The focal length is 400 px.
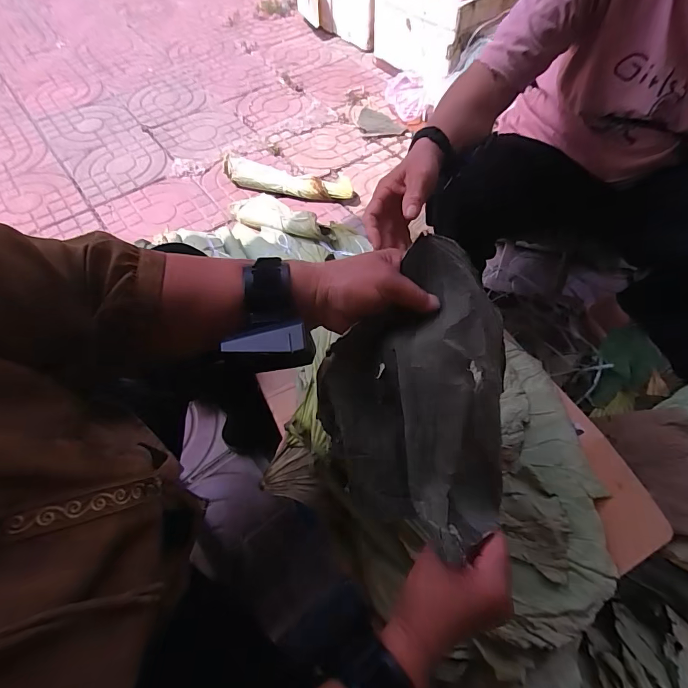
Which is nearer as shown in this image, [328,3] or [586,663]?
[586,663]

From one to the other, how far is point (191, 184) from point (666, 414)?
4.424ft

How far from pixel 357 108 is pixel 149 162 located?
29.65 inches

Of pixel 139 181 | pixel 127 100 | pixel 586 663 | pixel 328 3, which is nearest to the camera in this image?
pixel 586 663

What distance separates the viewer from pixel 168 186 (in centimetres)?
126.9

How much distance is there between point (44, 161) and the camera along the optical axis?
1.361 m

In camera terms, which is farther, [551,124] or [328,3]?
[328,3]

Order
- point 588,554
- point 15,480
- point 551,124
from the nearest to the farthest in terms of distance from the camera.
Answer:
point 15,480
point 588,554
point 551,124

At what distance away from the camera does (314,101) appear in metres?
1.516

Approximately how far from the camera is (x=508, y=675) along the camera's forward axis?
15.30 inches

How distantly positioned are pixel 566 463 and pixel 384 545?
0.828 feet

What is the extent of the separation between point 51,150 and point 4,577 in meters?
1.650

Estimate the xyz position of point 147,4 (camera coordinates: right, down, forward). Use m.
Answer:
(-0.980, -1.695, 2.009)

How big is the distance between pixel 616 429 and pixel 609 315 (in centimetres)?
27.9

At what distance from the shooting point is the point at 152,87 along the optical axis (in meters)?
1.566

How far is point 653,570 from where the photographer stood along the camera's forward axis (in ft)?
2.135

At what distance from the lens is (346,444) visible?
1.114 feet

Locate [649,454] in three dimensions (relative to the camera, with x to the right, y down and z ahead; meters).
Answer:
(0.540, 0.195, 0.710)

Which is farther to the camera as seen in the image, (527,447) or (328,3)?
(328,3)

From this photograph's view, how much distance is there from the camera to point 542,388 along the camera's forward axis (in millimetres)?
571

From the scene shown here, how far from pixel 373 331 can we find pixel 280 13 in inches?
89.57

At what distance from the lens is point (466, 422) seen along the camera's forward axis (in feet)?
1.061

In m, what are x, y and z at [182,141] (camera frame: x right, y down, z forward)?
(-0.556, -0.699, 1.388)
